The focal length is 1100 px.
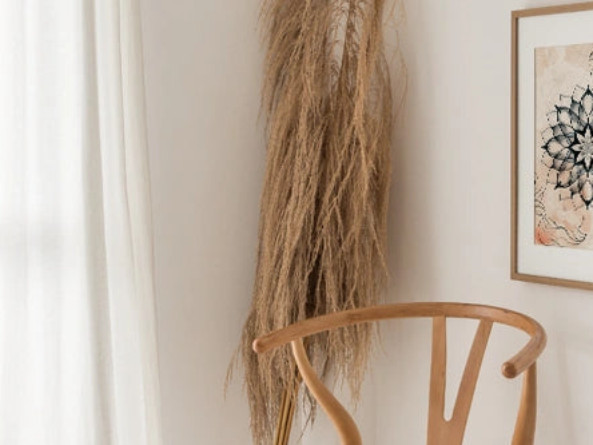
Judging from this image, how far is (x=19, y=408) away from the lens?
94.8 inches

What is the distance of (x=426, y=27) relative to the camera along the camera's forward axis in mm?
2756

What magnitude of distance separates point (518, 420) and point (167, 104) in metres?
1.17

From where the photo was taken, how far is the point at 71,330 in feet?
8.12

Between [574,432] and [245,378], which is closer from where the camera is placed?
[574,432]

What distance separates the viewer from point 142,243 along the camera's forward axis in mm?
2559

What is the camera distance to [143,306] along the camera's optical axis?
255 centimetres

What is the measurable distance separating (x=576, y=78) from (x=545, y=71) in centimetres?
9

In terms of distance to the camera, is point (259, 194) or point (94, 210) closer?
point (94, 210)

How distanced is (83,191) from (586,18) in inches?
45.5

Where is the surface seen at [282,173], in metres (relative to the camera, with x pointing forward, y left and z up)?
(2.73, 0.03, 0.12)

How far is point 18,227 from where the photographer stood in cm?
241

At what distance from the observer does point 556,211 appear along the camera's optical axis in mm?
2427

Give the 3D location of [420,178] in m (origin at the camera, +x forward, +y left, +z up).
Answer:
(2.81, -0.32, 0.11)

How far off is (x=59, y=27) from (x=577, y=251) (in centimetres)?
124

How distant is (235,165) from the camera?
2893 millimetres

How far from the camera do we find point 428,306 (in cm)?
250

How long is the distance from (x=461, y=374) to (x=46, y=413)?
1.02 m

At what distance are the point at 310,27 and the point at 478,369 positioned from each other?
94 centimetres

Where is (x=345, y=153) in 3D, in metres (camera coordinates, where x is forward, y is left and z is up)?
(2.66, -0.12, 0.17)
